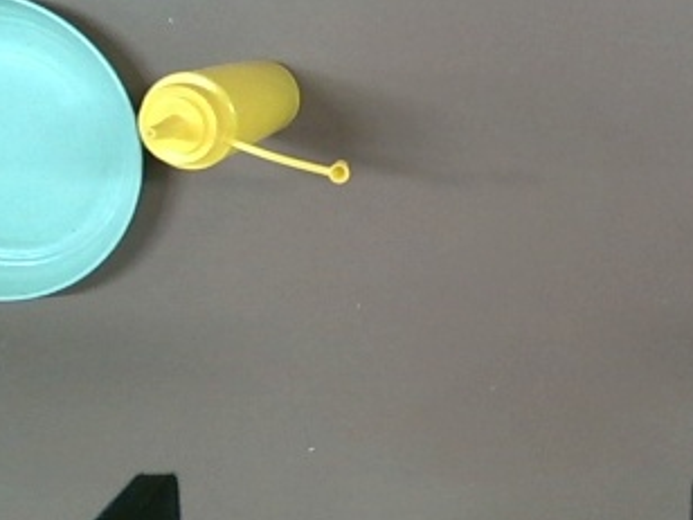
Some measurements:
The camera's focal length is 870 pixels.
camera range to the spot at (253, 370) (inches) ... 25
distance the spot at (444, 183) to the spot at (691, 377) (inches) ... 8
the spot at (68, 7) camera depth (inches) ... 23
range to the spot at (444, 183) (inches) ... 22
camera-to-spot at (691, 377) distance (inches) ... 22
